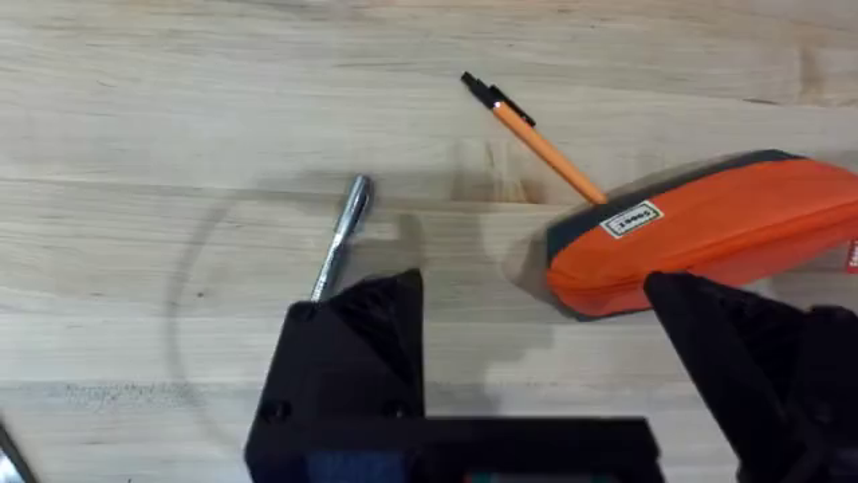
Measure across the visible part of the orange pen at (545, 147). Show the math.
True size ≈ 14.2 cm
Endpoints: (466, 73), (604, 202)
Apparent size = √((604 - 466)² + (202 - 73)²) = 189 px
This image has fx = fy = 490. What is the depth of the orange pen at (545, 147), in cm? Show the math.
Depth = focal length × true size / apparent size = 490 × 14.2 / 189 = 36.8 cm
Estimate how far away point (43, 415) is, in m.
0.335
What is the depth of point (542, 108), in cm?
36.8
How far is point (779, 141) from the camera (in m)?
0.392
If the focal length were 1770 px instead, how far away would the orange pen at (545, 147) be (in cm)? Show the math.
Depth = focal length × true size / apparent size = 1770 × 14.2 / 189 = 133.0 cm
